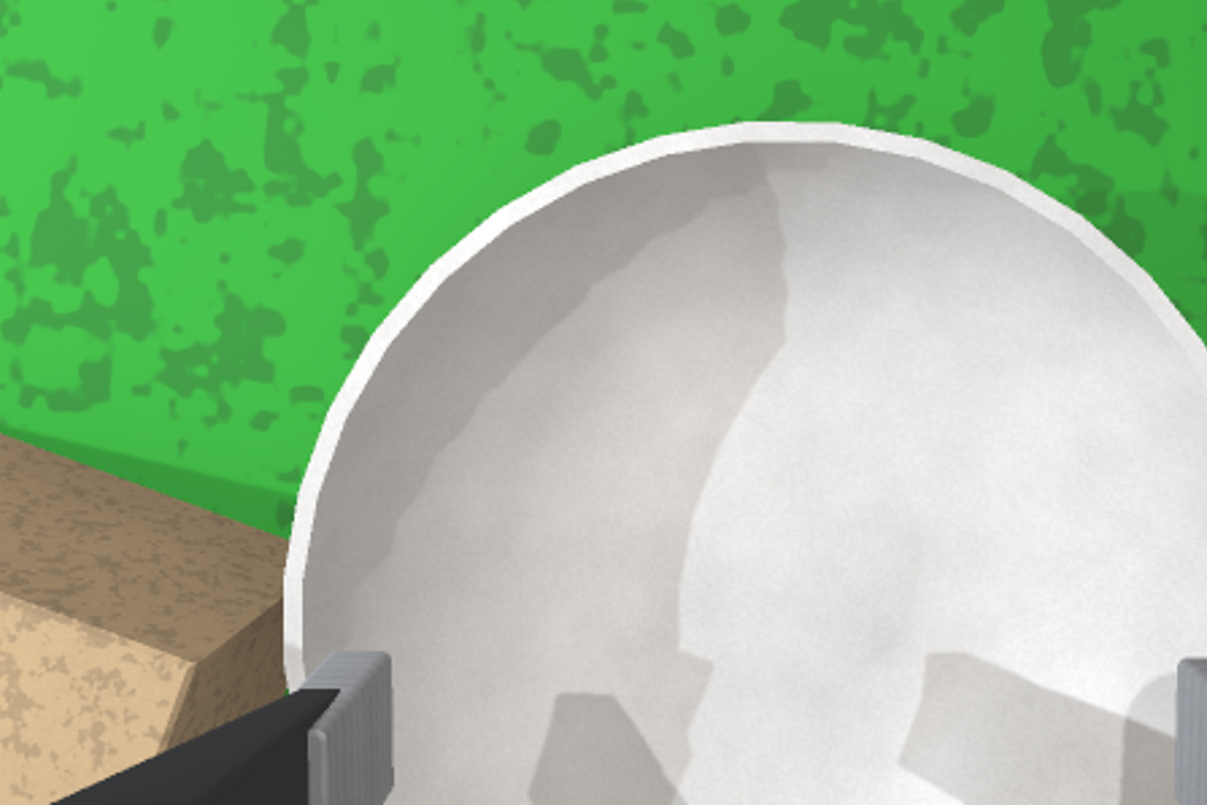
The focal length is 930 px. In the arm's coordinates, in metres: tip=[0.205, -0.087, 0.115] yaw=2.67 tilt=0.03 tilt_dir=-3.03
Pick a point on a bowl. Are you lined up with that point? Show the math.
Bowl: at (784, 492)
Where the gripper would land: (747, 583)
Gap right in the picture ~ 0.007 m
Gap up in the picture ~ 0.018 m
Picture right, in the arm's axes = (cos(yaw), sin(yaw)) = (cos(2.67), sin(2.67)) = (-0.891, 0.454)
Picture up, in the arm's axes = (-sin(yaw), cos(yaw)) = (-0.454, -0.891)
Move = gap right * picture right + gap up * picture up = 0.007 * (-0.891, 0.454) + 0.018 * (-0.454, -0.891) = (-0.014, -0.013) m
Target = tip + move = (0.205, -0.087) + (-0.014, -0.013) = (0.191, -0.100) m
Distance to move = sqrt((-0.014)**2 + (-0.013)**2) = 0.019 m
Lined up (within 0.02 m)? 0.019 < 0.02, so yes
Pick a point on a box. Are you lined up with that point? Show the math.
Box: at (22, 619)
Where the gripper would land: (747, 583)
Gap right in the picture ~ -0.108 m
Gap up in the picture ~ 0.011 m (measured in the arm's xy plane; from this camera angle, the point appears below the landing spot)
Picture right, in the arm's axes = (cos(yaw), sin(yaw)) = (cos(2.67), sin(2.67)) = (-0.891, 0.454)
Picture up, in the arm's axes = (-sin(yaw), cos(yaw)) = (-0.454, -0.891)
Move = gap right * picture right + gap up * picture up = -0.108 * (-0.891, 0.454) + 0.011 * (-0.454, -0.891) = (0.091, -0.059) m
Target = tip + move = (0.205, -0.087) + (0.091, -0.059) = (0.296, -0.146) m
Distance to move = sqrt(0.091**2 + (-0.059)**2) = 0.108 m
Lined up (within 0.02 m)? 0.108 >= 0.02, so no
